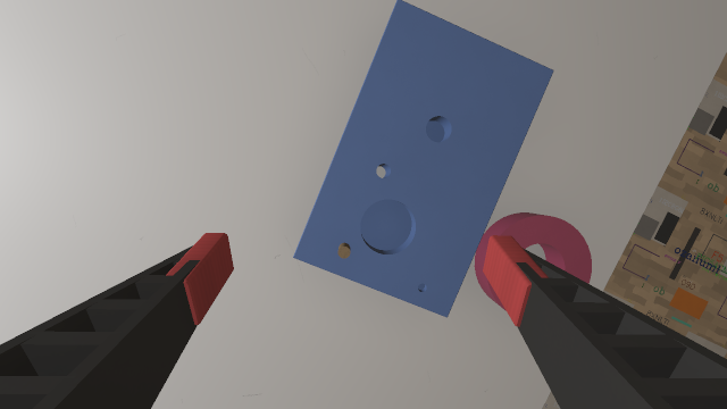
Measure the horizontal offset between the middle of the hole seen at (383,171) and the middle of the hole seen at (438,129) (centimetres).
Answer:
3.9
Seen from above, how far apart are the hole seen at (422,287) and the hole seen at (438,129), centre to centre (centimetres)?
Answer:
9.2
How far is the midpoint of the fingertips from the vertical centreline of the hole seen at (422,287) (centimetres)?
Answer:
5.3
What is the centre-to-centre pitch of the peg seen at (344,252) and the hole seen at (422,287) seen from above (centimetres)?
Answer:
5.1
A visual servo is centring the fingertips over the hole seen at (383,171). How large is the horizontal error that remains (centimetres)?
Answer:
3.6
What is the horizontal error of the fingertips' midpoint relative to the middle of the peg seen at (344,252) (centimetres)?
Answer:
1.4
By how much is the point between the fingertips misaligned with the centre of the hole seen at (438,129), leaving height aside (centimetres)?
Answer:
7.3
